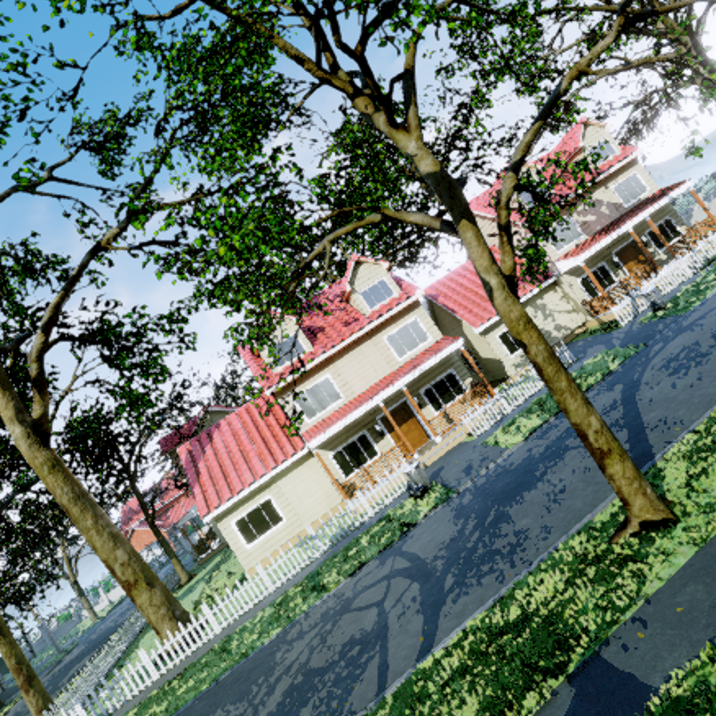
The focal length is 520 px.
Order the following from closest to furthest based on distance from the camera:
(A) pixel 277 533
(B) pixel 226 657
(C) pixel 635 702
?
(C) pixel 635 702 → (B) pixel 226 657 → (A) pixel 277 533

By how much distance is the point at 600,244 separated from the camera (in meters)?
24.2

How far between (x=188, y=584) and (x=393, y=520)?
22073 millimetres

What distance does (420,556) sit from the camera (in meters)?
13.4

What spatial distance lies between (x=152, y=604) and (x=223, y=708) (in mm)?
8372

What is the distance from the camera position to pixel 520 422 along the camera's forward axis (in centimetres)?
1877

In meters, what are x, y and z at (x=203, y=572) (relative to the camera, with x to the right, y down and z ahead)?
(-9.69, 13.48, 34.79)

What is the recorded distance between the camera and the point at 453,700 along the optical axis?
739 cm

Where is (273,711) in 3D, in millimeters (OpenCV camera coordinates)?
(-1634, 6972, 11010)

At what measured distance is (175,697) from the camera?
15.8m

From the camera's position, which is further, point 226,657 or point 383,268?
point 383,268

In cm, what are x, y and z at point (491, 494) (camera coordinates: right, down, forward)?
(362, 363, 1422)

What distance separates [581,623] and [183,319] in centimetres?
2487

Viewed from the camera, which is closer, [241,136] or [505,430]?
[241,136]

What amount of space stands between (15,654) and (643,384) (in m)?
27.7

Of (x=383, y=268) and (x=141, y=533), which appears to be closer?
(x=383, y=268)

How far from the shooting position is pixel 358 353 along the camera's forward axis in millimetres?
24228

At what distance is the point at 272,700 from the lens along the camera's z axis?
37.8 ft

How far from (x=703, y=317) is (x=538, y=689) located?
46.7 feet

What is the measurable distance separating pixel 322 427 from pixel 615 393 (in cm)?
1168

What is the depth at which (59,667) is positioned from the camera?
129 feet

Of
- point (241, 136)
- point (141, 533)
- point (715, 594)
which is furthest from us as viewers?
point (141, 533)

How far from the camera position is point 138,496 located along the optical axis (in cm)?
3551
